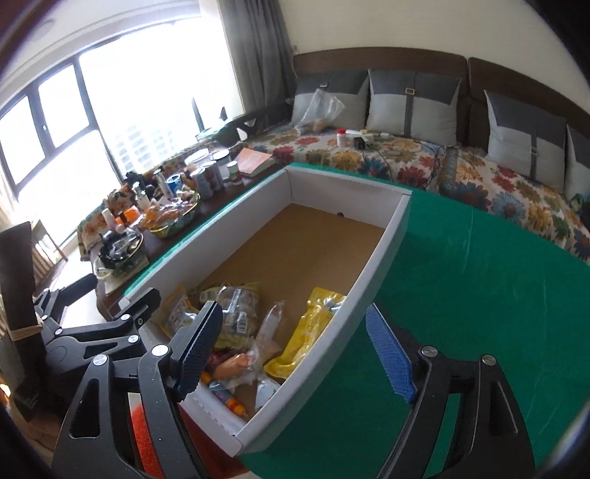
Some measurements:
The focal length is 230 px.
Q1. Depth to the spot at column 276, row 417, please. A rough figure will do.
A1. 17 centimetres

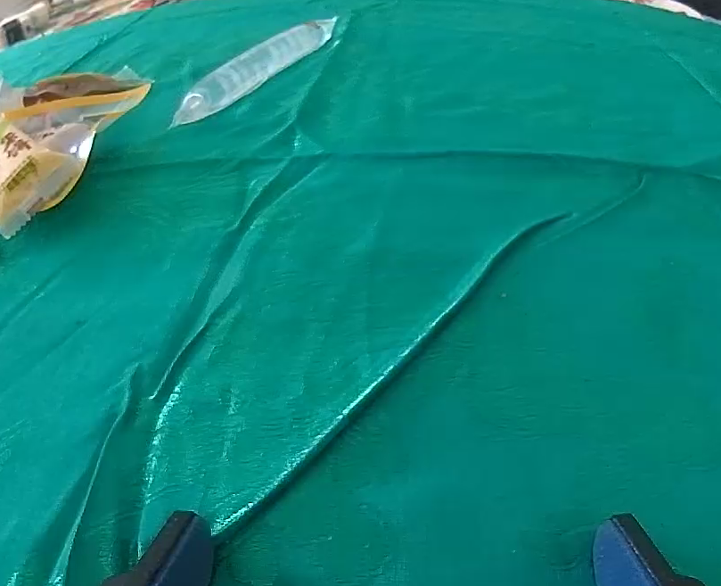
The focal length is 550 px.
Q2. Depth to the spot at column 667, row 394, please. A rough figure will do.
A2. 13 centimetres

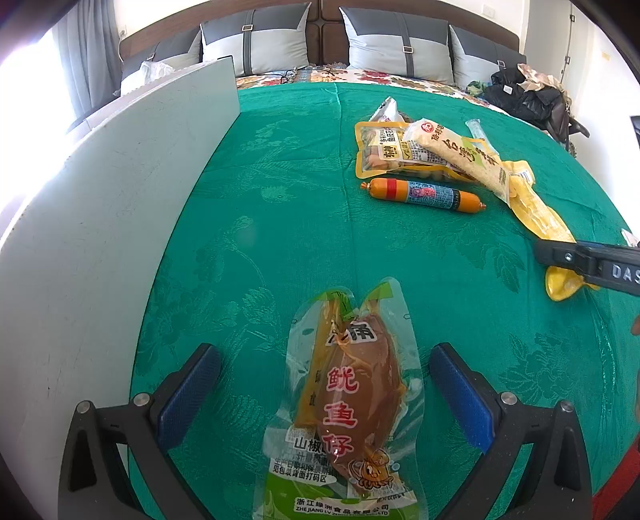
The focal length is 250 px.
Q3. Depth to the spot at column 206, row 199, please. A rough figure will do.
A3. 18 centimetres

